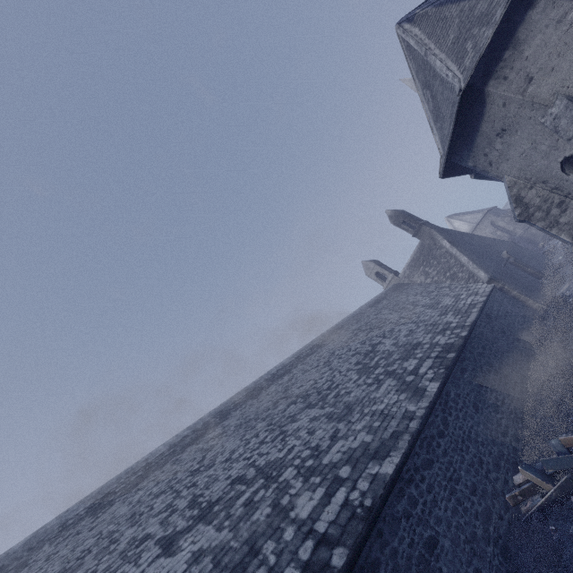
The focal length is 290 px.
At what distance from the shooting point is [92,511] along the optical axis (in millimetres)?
9047

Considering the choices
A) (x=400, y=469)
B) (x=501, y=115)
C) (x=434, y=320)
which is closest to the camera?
(x=400, y=469)

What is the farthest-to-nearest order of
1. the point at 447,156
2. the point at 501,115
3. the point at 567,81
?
the point at 447,156 → the point at 501,115 → the point at 567,81

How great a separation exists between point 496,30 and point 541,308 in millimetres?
13881

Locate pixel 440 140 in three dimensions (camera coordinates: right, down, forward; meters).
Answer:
(6.07, -5.79, 11.33)

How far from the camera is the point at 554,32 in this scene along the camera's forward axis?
23.8ft

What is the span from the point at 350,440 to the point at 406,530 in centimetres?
240

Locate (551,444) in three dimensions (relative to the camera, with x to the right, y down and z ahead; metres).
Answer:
(6.03, 3.60, 6.54)

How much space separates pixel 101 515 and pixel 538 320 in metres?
20.7

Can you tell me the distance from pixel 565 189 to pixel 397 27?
8.77 metres

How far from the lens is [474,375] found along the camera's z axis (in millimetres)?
10148

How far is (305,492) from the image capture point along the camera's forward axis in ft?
21.7

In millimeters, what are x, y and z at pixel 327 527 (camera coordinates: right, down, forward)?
(797, 4721, 5605)

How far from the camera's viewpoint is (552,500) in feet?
18.7

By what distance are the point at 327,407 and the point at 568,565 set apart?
20.8 ft

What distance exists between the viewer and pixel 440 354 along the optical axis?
1096 centimetres

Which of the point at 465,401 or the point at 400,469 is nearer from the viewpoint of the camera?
the point at 400,469

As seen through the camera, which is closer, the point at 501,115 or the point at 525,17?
the point at 525,17

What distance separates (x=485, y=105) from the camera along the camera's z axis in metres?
8.78

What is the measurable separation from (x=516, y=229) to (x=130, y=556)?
1968 inches

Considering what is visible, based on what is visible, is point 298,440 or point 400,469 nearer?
point 400,469

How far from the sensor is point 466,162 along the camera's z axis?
1110 cm

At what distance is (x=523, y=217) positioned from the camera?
1002 cm
